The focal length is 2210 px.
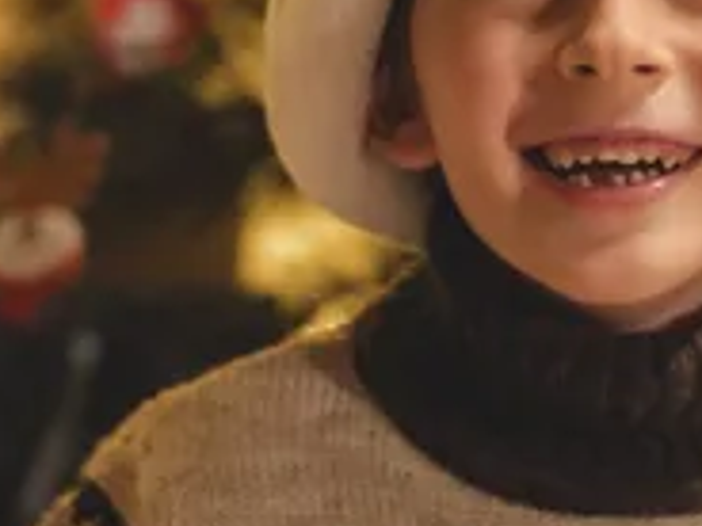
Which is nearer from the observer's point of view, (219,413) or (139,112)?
(219,413)

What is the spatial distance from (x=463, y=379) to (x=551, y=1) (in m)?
0.15

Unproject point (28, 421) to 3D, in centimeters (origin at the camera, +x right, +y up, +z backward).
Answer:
(-22, -11, -155)

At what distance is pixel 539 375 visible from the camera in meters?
0.81

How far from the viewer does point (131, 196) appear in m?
1.39

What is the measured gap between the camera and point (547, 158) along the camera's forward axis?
0.79 m

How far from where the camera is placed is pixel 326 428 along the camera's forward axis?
0.85 meters

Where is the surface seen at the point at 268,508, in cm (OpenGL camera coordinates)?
(-3, -9, -84)

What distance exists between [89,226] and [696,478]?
690mm

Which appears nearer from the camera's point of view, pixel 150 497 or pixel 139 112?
pixel 150 497

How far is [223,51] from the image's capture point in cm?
140

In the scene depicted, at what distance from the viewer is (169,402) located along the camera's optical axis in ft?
2.97

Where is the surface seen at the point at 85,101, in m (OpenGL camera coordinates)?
(-0.17, 0.10, -1.41)

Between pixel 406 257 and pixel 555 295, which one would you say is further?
pixel 406 257

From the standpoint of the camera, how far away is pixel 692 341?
31.9 inches

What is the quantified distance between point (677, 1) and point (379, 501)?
0.72 feet

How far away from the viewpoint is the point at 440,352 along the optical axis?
85cm

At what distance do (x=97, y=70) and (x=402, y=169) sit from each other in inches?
21.6

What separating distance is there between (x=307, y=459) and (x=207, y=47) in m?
0.59

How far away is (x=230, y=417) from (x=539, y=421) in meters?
0.13

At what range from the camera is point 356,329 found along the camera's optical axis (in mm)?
902
